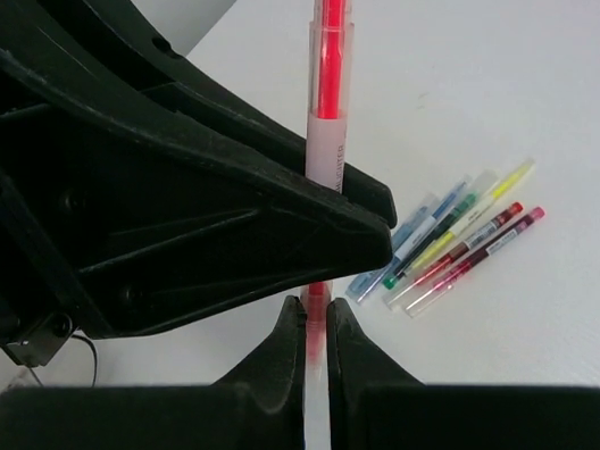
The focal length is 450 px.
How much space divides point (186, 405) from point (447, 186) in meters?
0.401

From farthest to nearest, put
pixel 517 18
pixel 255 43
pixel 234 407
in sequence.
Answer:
1. pixel 255 43
2. pixel 517 18
3. pixel 234 407

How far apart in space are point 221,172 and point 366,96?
415 millimetres

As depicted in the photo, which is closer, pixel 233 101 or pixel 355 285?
pixel 233 101

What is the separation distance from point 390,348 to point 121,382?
0.866ft

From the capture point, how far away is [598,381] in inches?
11.58

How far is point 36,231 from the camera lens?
0.107 meters

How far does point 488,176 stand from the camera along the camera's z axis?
0.392m

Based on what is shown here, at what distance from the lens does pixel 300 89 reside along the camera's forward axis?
531 millimetres

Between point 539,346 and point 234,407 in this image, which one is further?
point 539,346

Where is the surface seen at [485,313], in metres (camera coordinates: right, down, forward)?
(0.146, 0.069, 0.342)

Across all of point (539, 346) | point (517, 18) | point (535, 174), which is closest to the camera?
point (539, 346)

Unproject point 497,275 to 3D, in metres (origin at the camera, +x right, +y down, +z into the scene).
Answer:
(0.160, 0.041, 0.352)

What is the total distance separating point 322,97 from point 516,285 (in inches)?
11.85

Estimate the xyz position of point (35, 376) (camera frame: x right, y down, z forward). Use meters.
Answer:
(-0.271, 0.156, 0.465)

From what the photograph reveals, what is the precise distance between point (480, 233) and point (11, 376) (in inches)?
18.78

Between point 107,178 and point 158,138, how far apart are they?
0.065 ft

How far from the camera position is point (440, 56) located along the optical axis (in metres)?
0.478

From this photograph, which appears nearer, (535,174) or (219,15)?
(535,174)

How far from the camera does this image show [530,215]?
359mm

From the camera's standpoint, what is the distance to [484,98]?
0.433 meters

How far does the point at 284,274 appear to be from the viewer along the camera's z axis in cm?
12.2

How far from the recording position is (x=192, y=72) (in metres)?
0.130
